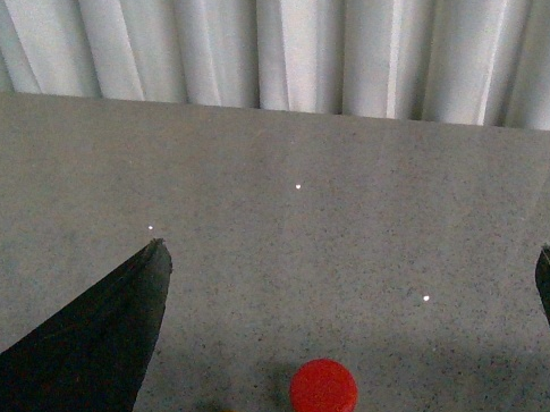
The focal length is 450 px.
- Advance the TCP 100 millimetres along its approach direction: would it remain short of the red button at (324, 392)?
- Nope
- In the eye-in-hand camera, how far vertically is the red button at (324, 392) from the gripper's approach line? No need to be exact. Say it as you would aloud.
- One hundred sixty-two millimetres down
